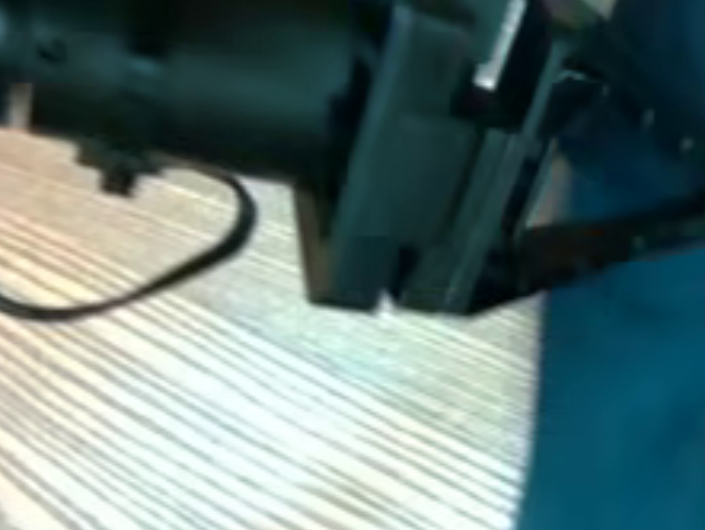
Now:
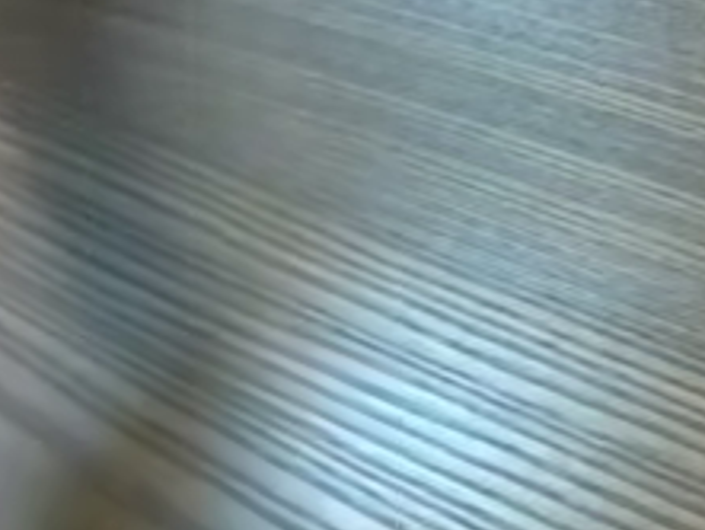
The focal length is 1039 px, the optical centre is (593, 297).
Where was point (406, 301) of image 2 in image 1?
[418, 467]
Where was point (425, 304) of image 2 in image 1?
[439, 472]
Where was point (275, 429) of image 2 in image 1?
out of view
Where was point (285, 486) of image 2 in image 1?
out of view
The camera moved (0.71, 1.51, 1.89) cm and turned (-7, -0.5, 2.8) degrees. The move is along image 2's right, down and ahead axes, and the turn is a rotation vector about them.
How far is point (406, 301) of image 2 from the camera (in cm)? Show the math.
Match in image 1: (418, 467)
Lens distortion: small
Corrected for the turn = (418, 467) rotated by (7, 0.5, -2.8) degrees = (435, 346)
Shift in y = 346 - 301 = 45 px
Pixels from centre = 346 - 297 = 49 px
Depth = (focal length * move down - pixels from centre * move ahead) / shift = (1039 * 1.51 - 49 * 1.89) / 45 = (1568.89 - 92.61) / 45 = 1476.28 / 45 = 32.8 cm
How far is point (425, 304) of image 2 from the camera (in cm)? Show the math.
Match in image 1: (439, 472)
Lens distortion: small
Corrected for the turn = (439, 472) rotated by (7, 0.5, -2.8) degrees = (456, 350)
Shift in y = 350 - 304 = 46 px
Pixels from centre = 350 - 297 = 53 px
Depth = (focal length * move down - pixels from centre * move ahead) / shift = (1039 * 1.51 - 53 * 1.89) / 46 = (1568.89 - 100.17) / 46 = 1468.72 / 46 = 31.9 cm
